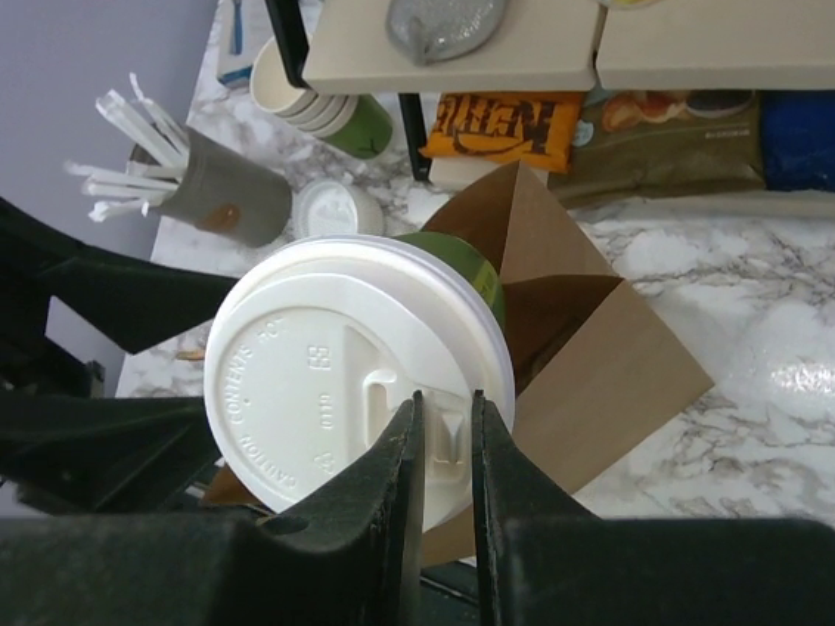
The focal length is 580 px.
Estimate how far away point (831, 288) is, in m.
0.480
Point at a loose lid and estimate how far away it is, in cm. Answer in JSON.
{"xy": [335, 208], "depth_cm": 65.0}
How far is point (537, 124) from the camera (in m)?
0.547
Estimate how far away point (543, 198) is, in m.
0.304
